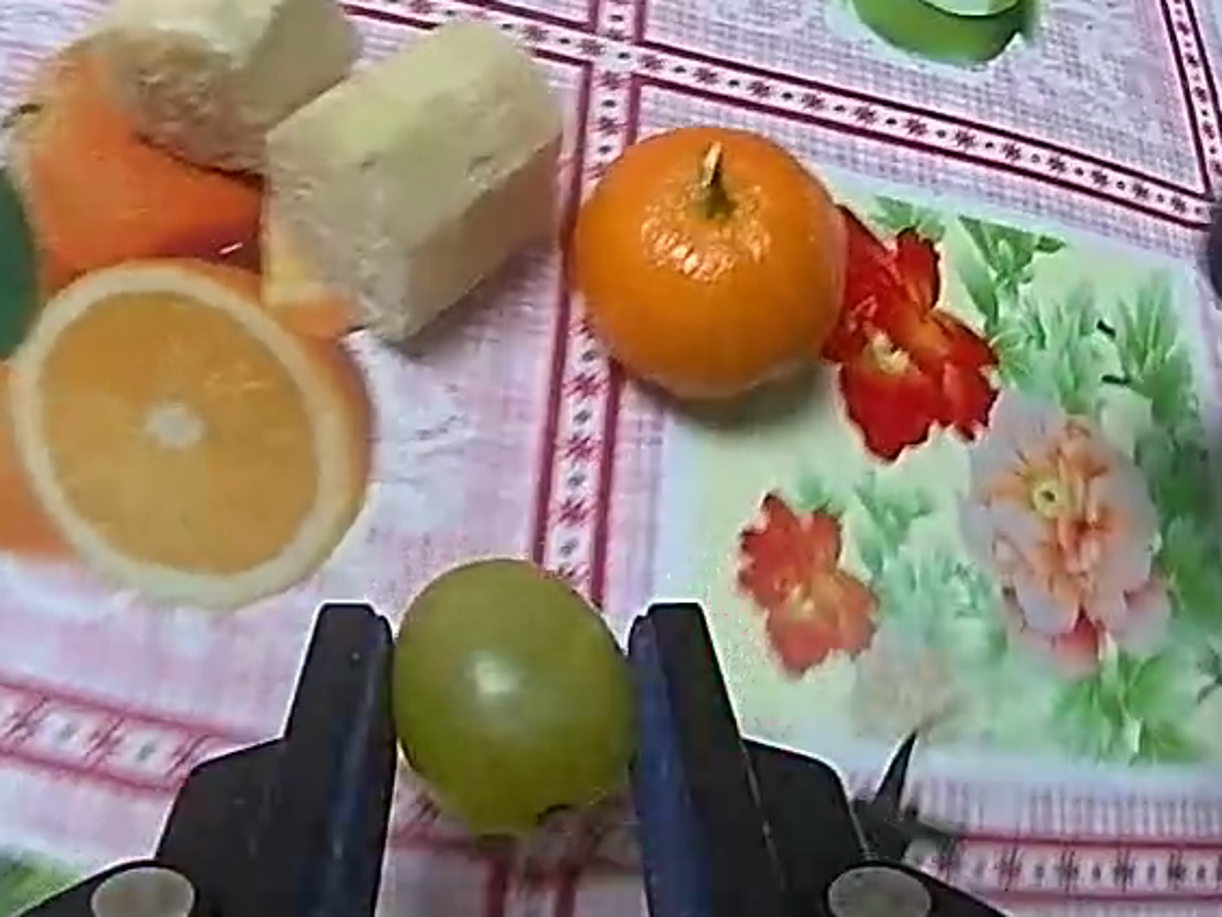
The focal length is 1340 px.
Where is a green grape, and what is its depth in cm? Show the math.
Pixel: (516, 694)
Endpoints: (496, 560), (528, 845)
Span in the image = √((528 - 496)² + (845 - 560)²) = 287 px
True span ≈ 2.7 cm
Depth = focal length · true span / span in the image = 1340 · 2.7 / 287 = 12.6 cm
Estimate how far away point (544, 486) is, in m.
0.172
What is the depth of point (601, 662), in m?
0.120
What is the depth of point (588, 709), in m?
0.117
